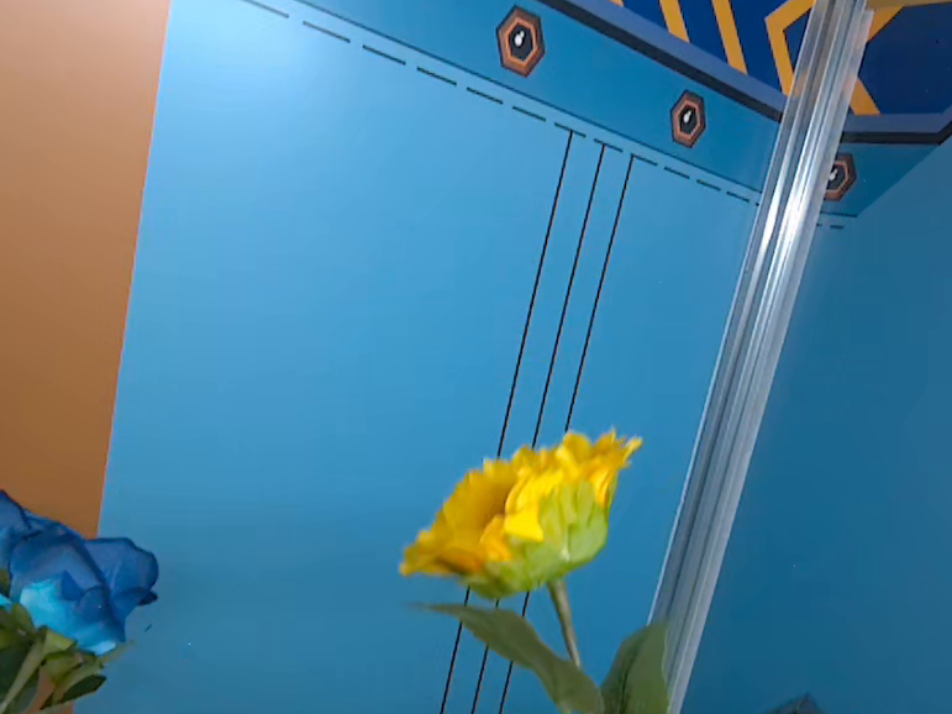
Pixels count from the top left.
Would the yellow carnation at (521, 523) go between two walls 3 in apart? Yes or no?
Yes.
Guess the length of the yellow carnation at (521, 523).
3.5 in.
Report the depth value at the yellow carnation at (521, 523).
11.5 in.
